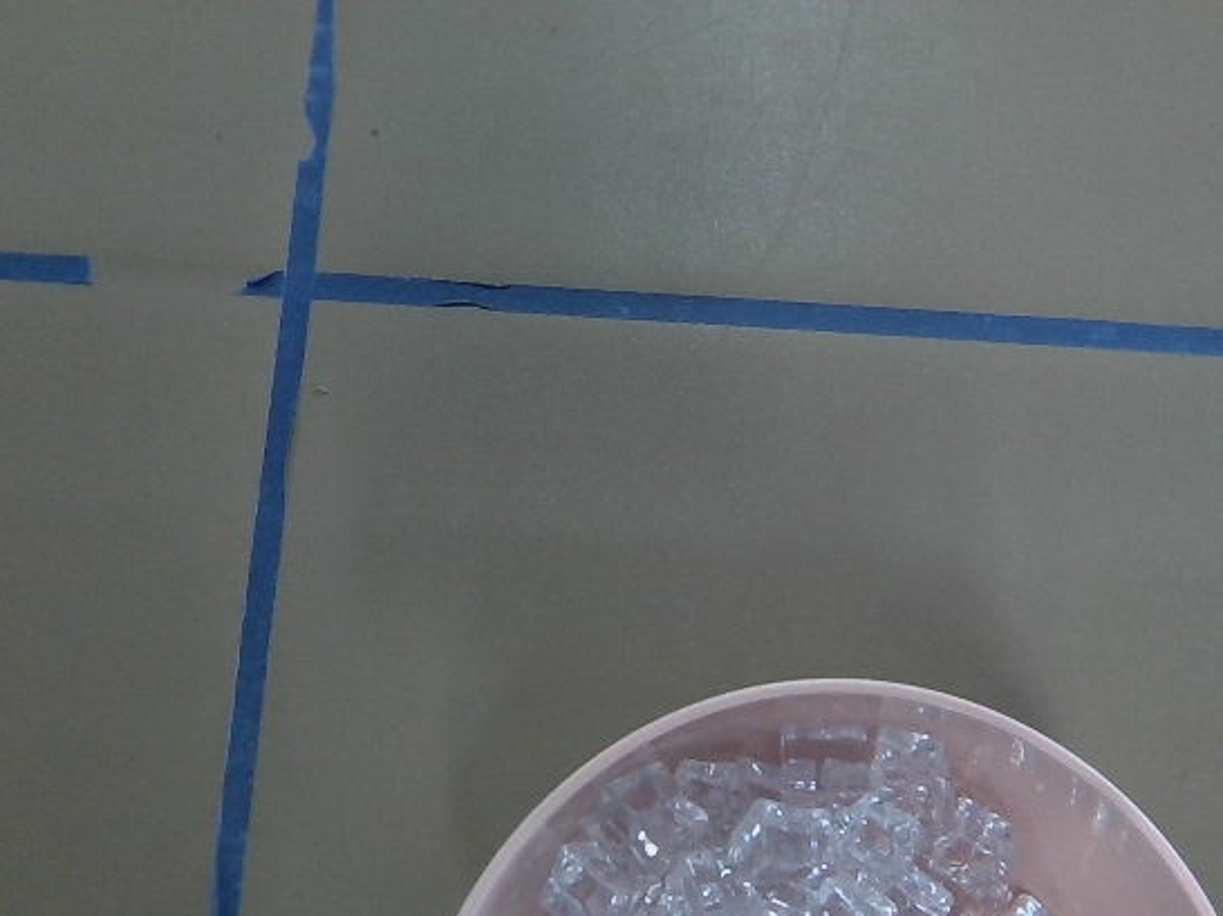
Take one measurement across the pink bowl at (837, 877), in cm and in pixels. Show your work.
Physical span ≈ 17.1 cm
Edges: (480, 877), (1192, 877)
Span in pixels = 1192 - 480 = 712 px
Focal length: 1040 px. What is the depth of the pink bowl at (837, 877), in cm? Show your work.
Depth = focal length · physical span / span in pixels = 1040 · 17.1 / 712 = 25.0 cm
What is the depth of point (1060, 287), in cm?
37.2
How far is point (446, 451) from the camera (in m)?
0.358
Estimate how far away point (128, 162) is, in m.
0.367
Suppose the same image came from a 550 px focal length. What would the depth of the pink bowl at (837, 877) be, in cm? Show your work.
Depth = focal length · physical span / span in pixels = 550 · 17.1 / 712 = 13.2 cm
